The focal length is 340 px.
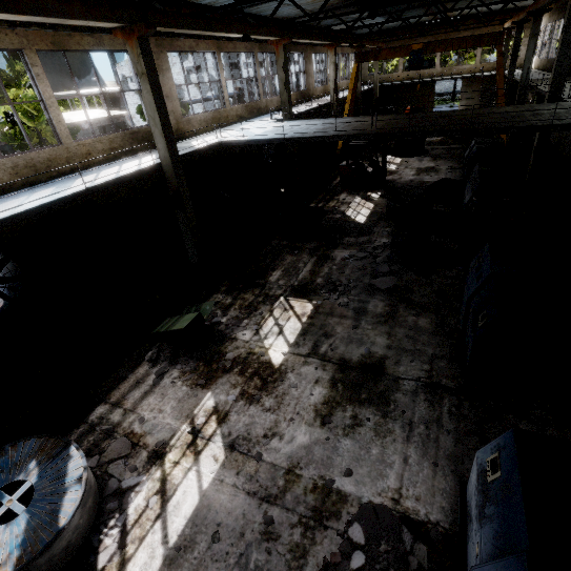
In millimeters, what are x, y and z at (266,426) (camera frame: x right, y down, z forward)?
(-379, 2870, 7011)

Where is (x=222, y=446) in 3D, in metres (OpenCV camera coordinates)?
(-1.23, 3.15, 6.76)

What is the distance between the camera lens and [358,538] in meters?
5.21

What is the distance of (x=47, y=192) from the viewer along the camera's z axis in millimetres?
9308

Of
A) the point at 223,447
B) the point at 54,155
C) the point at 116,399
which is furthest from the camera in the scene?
the point at 54,155

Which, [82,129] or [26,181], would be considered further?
[82,129]

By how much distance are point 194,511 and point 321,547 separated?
2.17 metres

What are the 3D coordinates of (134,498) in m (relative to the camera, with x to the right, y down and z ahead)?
(-2.66, 3.75, 6.13)

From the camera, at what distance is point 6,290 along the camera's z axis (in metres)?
10.7

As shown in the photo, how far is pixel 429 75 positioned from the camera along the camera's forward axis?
1506 inches

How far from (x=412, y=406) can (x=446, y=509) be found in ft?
6.23

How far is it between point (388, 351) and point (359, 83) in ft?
102

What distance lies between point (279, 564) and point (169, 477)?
97.0 inches

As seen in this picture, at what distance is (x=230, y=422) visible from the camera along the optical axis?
7.20 m

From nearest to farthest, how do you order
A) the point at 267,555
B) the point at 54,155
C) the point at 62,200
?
1. the point at 267,555
2. the point at 62,200
3. the point at 54,155

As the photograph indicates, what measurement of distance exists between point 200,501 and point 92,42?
553 inches

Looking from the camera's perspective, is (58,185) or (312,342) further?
(58,185)

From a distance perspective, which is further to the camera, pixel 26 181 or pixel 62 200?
pixel 26 181

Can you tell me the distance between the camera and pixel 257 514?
18.6 ft

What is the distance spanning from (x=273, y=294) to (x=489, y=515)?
7850mm

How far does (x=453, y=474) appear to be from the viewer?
5791mm

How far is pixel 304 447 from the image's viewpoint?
6531 mm

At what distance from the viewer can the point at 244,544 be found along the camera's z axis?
5346 mm
